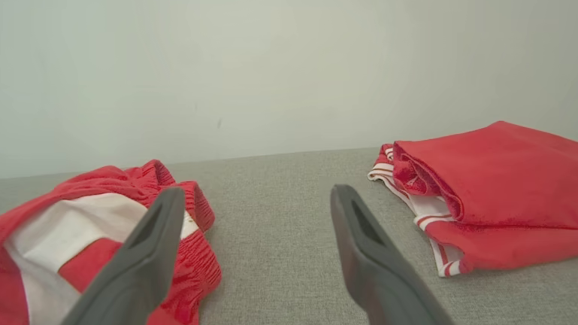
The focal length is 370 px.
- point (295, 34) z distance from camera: 567 mm.
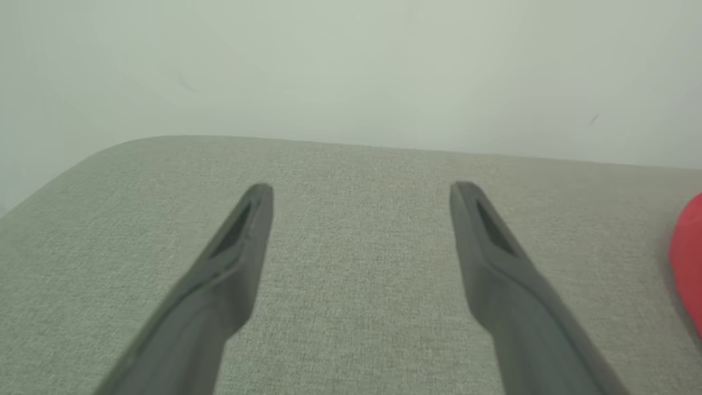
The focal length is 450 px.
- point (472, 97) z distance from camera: 604 mm.
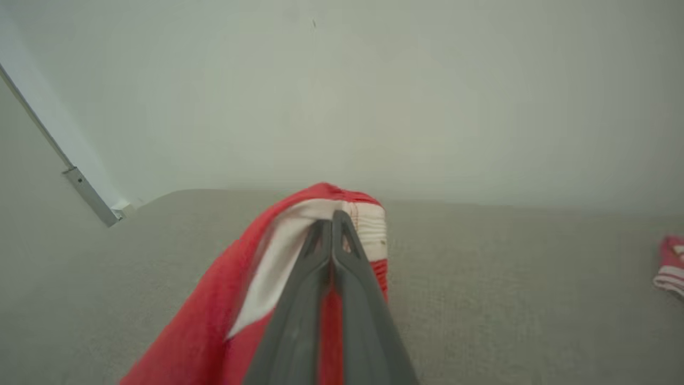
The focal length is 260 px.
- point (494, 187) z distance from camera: 466 mm.
